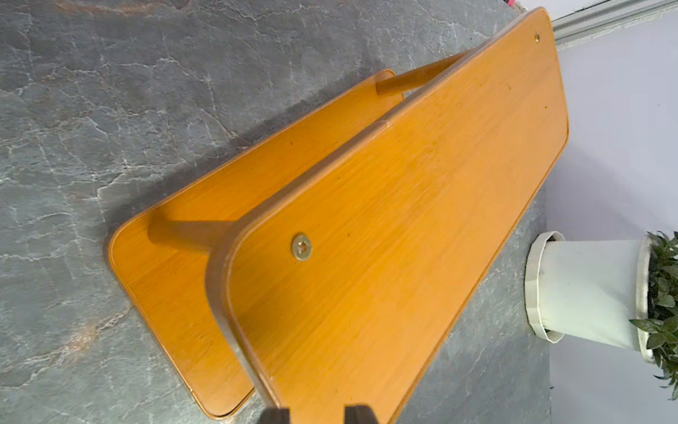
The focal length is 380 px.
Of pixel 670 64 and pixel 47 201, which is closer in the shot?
pixel 47 201

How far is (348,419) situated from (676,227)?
2.434ft

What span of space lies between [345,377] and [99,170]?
0.17 m

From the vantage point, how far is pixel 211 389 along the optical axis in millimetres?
235

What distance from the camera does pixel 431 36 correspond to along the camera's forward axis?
0.44 metres

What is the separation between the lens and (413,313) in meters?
0.16

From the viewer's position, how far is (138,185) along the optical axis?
0.21 metres

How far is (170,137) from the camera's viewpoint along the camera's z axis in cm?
22.9

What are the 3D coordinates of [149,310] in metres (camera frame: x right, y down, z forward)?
(-0.109, 0.053, 0.209)

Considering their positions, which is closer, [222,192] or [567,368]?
[222,192]

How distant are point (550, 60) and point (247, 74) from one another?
0.706ft

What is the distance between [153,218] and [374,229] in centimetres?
13.7

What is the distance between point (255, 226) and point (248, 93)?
183 millimetres

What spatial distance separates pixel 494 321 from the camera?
52.7 centimetres

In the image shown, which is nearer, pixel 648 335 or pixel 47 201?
pixel 47 201

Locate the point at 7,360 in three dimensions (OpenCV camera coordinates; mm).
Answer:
(-162, 67, 171)

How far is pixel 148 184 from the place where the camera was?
0.22m

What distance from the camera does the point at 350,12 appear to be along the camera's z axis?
345 millimetres

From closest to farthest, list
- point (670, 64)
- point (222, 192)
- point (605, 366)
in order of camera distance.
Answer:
1. point (222, 192)
2. point (670, 64)
3. point (605, 366)

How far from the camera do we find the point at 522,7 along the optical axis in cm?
66.1

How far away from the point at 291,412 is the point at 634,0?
0.80 meters

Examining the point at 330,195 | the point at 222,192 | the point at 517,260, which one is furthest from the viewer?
the point at 517,260

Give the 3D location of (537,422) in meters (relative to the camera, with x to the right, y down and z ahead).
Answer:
(0.309, 0.310, 0.626)
